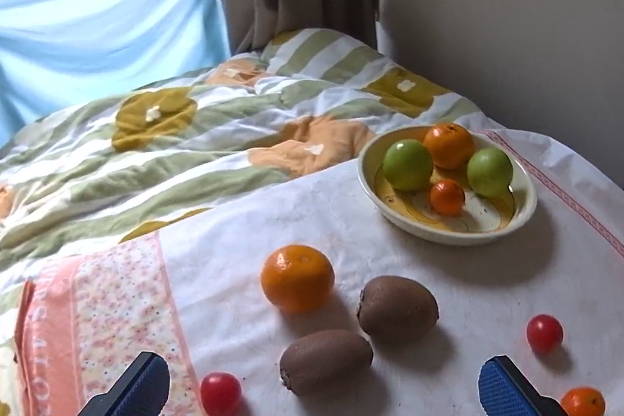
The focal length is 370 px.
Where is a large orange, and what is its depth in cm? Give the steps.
Position in the image: (298, 278)
Opposite edges: (260, 279), (334, 279)
Size in pixels = 334 - 260 = 74 px
Real size ≈ 5.8 cm
Distance = focal length × real size / size in pixels = 370 × 5.8 / 74 = 29.0 cm
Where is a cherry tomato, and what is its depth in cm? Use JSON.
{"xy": [220, 396], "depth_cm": 23.1}
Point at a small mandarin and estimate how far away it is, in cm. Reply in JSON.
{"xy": [583, 406], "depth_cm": 19.7}
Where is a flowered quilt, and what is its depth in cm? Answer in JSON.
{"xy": [101, 173], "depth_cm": 73.2}
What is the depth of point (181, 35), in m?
1.187
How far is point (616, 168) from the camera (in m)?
0.683
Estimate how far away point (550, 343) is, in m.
0.244
